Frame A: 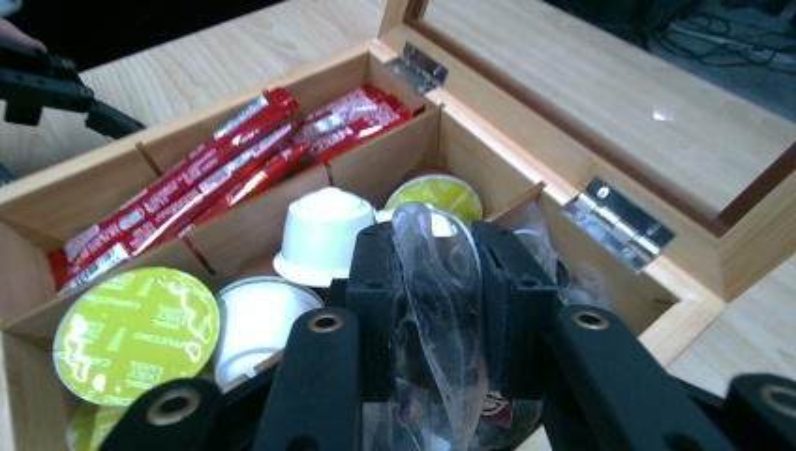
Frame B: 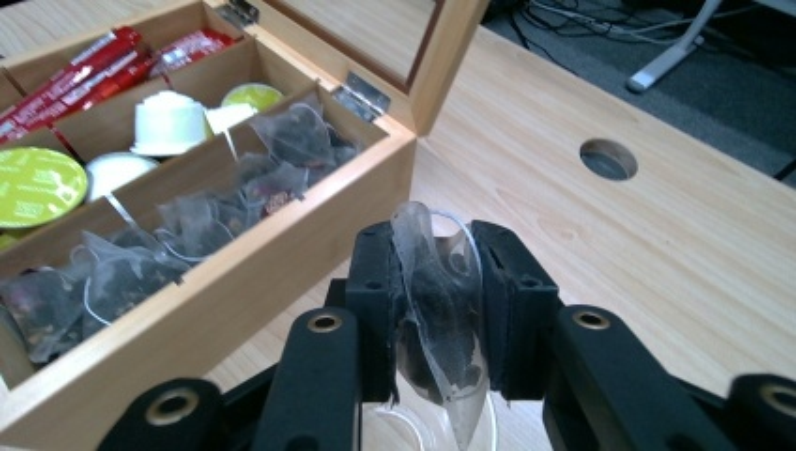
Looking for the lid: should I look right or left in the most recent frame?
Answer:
left
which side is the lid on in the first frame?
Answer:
right
